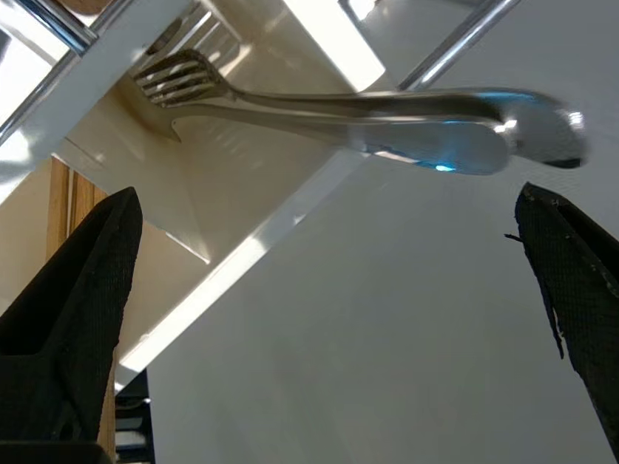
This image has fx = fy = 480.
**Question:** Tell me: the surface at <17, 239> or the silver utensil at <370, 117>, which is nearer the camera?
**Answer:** The silver utensil at <370, 117>

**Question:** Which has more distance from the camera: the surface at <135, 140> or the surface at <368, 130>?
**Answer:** The surface at <135, 140>

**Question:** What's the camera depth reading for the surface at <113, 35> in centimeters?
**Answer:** 11.4 cm

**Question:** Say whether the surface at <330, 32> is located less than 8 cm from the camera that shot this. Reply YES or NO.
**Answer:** NO

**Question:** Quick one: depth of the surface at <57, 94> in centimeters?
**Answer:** 11.6 cm

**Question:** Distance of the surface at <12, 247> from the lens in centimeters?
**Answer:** 18.0 cm

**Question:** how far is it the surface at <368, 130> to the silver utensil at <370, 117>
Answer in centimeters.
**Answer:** 0.4 cm

